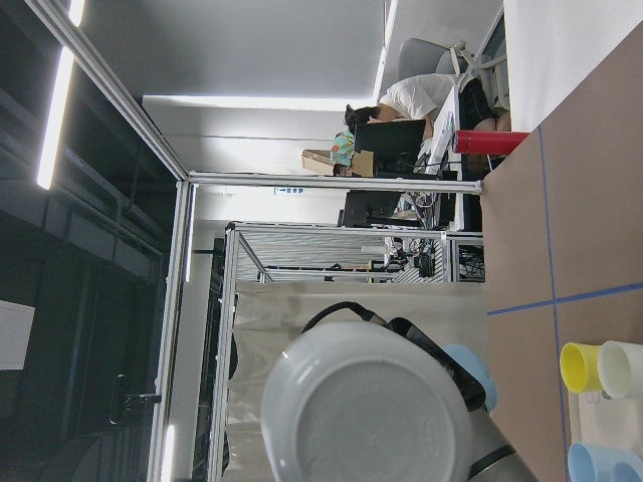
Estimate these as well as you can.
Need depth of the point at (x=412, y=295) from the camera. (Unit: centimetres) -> About 194.5 centimetres from the camera.
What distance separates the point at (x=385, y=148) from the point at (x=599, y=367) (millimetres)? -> It's about 1724 millimetres.
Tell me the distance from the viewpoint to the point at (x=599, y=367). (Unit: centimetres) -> The depth is 64.9 centimetres.
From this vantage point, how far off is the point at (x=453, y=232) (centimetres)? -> Somewhere near 203.6 centimetres.
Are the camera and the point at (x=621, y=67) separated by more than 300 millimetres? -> Yes
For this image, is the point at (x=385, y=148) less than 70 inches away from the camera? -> No
